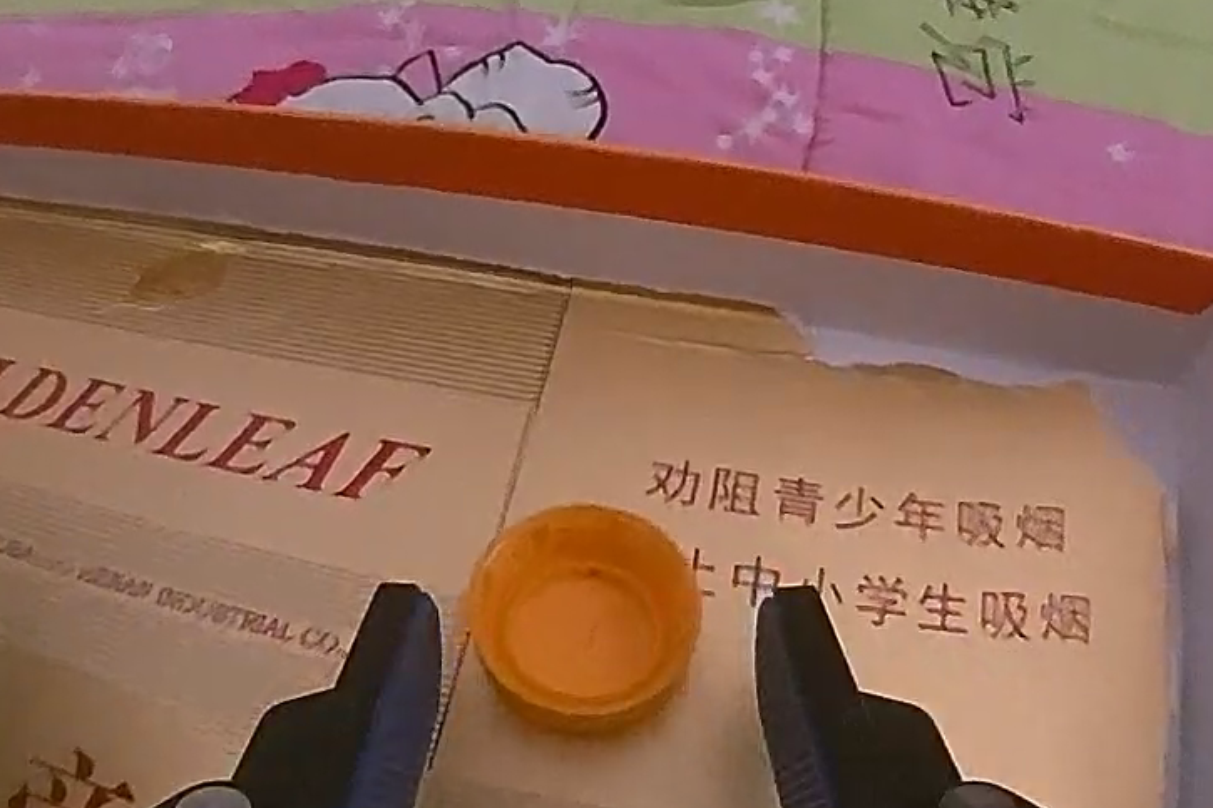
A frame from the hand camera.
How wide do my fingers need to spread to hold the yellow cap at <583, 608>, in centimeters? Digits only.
3.0
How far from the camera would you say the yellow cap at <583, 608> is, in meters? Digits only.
0.137
